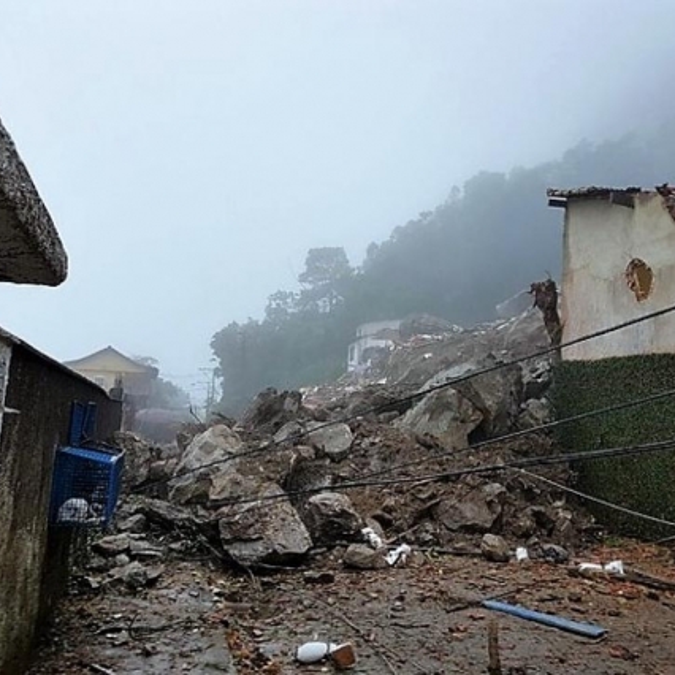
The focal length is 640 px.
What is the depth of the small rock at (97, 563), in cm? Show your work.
Opposite edges: (85, 561), (110, 568)
Actual size ≈ 28.7 cm
Apparent size = √((110 − 85)² + (568 − 561)²) = 26 px
Depth = focal length × actual size ÷ apparent size = 640 × 28.7 ÷ 26 = 706.5 cm
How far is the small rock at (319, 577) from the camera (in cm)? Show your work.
Opposite edges: (303, 577), (334, 578)
Actual size ≈ 35.6 cm
Apparent size = √((334 − 303)² + (578 − 577)²) = 31 px
Depth = focal length × actual size ÷ apparent size = 640 × 35.6 ÷ 31 = 735.0 cm
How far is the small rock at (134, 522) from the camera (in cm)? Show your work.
Opposite edges: (119, 523), (146, 523)
Actual size ≈ 36.4 cm
Apparent size = 146 − 119 = 27 px
Depth = focal length × actual size ÷ apparent size = 640 × 36.4 ÷ 27 = 862.8 cm
